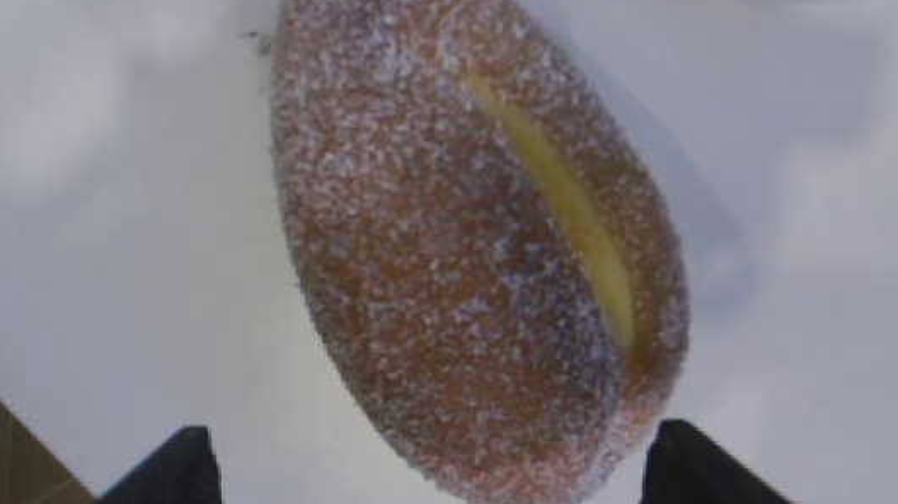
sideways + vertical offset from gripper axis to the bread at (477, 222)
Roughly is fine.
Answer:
Move 0.01 m right and 0.03 m up.
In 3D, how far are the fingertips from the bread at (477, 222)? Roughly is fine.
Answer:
Close to 0.03 m.
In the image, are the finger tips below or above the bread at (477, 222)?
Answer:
In the image, the finger tips are below the bread at (477, 222).
